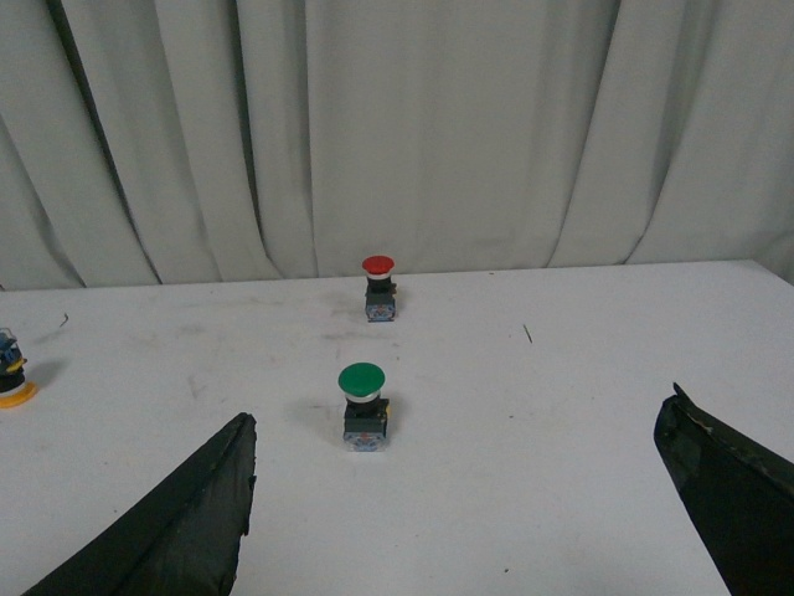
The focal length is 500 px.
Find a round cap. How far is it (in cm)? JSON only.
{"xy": [362, 379], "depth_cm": 40.1}
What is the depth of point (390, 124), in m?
0.577
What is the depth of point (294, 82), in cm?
55.3
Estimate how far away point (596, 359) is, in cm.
53.5
